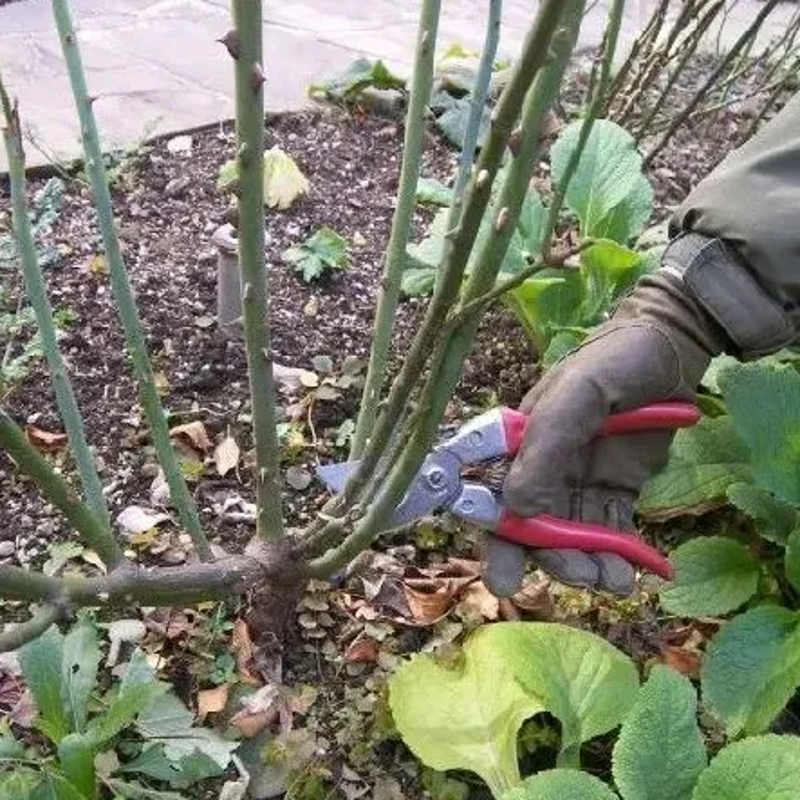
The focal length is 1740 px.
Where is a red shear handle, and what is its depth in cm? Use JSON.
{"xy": [614, 421], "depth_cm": 95.5}
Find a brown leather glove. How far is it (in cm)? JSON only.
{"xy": [578, 409], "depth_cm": 92.0}
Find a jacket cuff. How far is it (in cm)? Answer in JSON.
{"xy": [728, 293], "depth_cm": 98.0}
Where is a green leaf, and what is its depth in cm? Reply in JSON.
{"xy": [510, 696], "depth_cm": 93.9}
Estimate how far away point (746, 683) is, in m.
0.965
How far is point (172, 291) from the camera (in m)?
1.215
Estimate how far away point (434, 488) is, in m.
0.903
